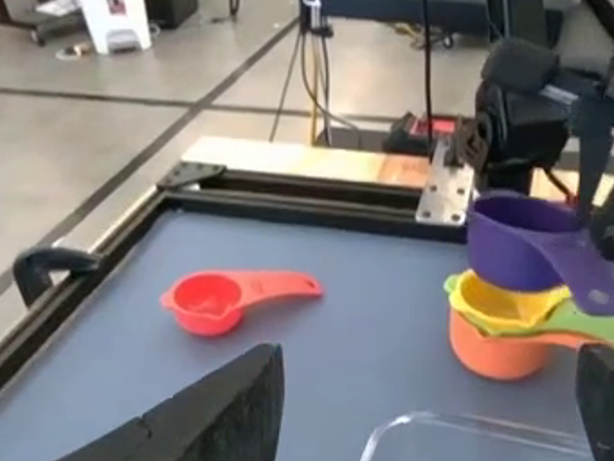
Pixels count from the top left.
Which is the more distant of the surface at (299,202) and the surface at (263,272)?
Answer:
The surface at (299,202)
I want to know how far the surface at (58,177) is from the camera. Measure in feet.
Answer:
8.5 feet
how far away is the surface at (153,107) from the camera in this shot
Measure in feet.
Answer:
10.4 feet
